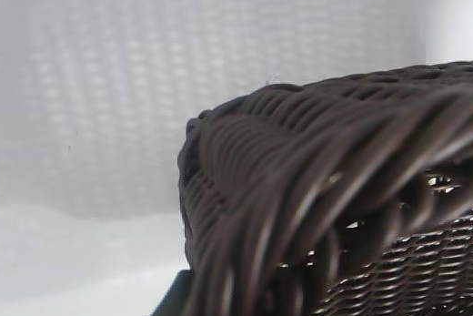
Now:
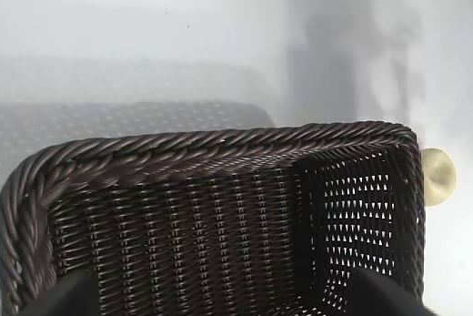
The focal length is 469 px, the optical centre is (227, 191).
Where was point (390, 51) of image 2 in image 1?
out of view
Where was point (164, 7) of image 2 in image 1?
out of view
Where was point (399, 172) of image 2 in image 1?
out of view
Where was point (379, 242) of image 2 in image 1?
out of view
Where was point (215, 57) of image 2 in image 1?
out of view
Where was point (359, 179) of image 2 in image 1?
out of view
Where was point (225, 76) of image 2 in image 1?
out of view
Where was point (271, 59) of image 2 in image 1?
out of view
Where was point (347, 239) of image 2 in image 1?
out of view
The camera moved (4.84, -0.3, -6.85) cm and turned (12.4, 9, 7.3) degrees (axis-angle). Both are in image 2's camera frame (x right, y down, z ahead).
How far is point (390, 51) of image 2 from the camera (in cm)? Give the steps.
Same point in image 1: out of view, so can't triangulate
Estimated depth: about 46.8 cm
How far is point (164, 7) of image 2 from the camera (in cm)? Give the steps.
Same point in image 1: out of view, so can't triangulate
Estimated depth: about 34.0 cm
